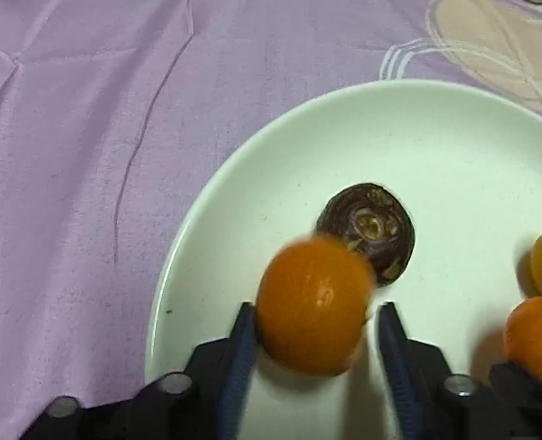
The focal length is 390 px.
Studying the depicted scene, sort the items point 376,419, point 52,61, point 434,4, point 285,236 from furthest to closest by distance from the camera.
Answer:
point 434,4 → point 52,61 → point 285,236 → point 376,419

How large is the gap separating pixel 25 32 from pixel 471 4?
38.1cm

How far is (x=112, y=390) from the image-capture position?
13.3cm

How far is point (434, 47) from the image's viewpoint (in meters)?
0.23

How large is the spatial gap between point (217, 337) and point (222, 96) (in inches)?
5.05

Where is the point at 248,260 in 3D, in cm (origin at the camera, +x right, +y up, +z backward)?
(-0.9, -1.5, -14.2)

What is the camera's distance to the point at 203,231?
0.13m

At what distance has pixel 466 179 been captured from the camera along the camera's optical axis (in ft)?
0.57

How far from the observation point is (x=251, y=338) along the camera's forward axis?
109mm

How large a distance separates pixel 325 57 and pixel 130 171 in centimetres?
13.3

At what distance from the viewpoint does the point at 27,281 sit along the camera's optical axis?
14.8 cm

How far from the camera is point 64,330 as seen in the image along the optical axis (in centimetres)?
14.0

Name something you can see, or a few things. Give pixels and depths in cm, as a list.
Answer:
- dark purple fruit [372, 230]: 13.8 cm
- white plate [472, 143]: 17.5 cm
- blurred orange [313, 305]: 10.3 cm
- purple cloth [34, 130]: 18.8 cm

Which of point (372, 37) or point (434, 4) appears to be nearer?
point (372, 37)

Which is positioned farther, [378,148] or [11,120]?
[11,120]

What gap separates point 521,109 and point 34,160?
0.26 metres

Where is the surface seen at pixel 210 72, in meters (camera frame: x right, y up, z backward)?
(-0.036, 0.084, -0.207)

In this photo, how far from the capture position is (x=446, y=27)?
24.8 centimetres
